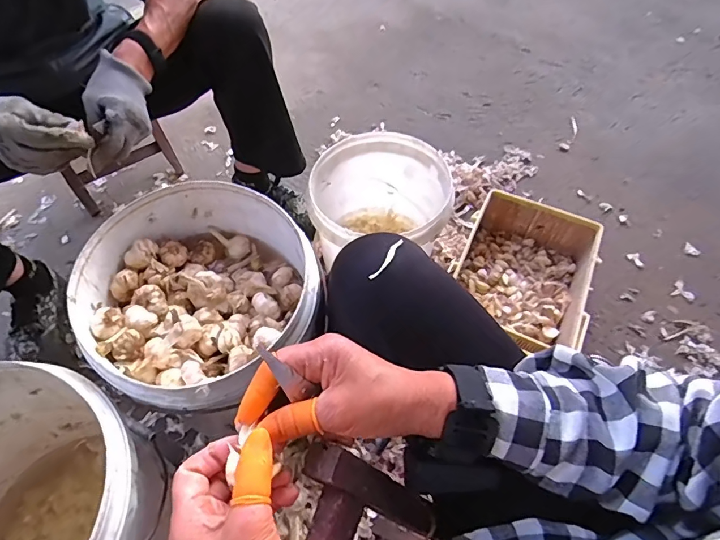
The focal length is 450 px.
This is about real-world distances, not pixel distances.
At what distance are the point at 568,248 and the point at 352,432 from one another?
0.757m

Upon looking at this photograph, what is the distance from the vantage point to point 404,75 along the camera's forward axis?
4.321 feet

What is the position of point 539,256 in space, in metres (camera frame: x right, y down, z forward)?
(0.356, -0.028, 0.929)

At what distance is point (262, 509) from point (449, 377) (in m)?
0.154

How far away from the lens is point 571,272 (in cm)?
90.8

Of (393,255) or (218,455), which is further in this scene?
(393,255)

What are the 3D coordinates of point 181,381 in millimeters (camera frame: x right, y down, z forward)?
(-216, 135, 524)

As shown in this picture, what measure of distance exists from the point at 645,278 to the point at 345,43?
3.350ft

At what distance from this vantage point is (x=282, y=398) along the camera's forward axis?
0.317 metres

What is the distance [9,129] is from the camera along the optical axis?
0.466m

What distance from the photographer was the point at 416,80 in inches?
50.81

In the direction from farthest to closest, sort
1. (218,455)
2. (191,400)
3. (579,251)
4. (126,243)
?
(579,251) → (126,243) → (191,400) → (218,455)

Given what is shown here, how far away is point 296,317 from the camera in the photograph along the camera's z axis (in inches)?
20.56

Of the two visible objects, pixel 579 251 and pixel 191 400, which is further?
pixel 579 251

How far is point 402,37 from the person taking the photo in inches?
55.30

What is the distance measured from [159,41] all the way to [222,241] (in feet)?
0.957

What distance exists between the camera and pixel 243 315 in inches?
24.22

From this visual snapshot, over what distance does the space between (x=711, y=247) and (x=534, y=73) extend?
2.116 feet

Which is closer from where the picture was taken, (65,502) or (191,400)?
(191,400)

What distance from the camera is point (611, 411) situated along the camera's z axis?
33.1 centimetres

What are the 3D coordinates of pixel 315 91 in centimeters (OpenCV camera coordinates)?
(-13.0, -50.4, 125.6)

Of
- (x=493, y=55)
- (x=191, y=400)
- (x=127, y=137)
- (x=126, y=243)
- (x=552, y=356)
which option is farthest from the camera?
(x=493, y=55)

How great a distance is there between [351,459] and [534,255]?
72.4cm
